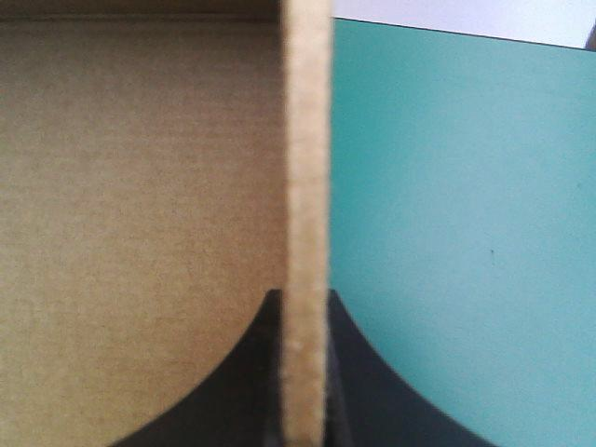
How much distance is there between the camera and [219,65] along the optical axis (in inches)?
6.02

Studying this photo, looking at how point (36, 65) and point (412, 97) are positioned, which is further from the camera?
point (412, 97)

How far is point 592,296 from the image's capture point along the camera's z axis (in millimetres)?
334

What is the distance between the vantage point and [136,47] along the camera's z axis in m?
0.155

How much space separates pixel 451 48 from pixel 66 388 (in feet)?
1.416

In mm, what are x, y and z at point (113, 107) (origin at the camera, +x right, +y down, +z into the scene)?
(-62, -32, 156)

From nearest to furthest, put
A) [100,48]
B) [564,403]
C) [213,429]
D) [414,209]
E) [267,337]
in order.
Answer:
1. [213,429]
2. [267,337]
3. [100,48]
4. [564,403]
5. [414,209]

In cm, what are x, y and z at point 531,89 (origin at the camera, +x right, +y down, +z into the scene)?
(20.8, -10.0, 41.3)

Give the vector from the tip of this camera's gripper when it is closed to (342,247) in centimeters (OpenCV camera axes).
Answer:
(3.8, 0.7, 27.8)

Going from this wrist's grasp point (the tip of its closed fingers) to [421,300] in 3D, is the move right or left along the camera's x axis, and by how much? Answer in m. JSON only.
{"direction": "right", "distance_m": 0.097}

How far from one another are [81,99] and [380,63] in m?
0.367

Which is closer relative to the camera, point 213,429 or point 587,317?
point 213,429

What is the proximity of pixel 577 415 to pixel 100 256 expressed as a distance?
31.9cm

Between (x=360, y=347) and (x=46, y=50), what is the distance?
0.142 meters

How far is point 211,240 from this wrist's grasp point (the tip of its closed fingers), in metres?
0.049

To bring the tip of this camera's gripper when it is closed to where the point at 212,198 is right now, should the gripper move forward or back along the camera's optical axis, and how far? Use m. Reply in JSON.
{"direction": "forward", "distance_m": 0.033}

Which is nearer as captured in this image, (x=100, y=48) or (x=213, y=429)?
(x=213, y=429)

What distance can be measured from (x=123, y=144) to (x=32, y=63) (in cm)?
4.2

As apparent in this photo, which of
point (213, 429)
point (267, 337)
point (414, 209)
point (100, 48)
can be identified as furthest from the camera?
point (414, 209)

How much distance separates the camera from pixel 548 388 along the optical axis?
318mm

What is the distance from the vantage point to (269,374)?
7.9cm

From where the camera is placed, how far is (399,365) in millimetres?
350

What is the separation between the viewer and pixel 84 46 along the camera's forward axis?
0.511ft

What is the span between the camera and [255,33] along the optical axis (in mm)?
152

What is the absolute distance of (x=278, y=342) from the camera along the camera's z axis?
0.091 m

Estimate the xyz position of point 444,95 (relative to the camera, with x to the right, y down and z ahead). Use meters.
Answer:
(0.139, -0.100, 0.435)

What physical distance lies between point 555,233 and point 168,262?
0.315m
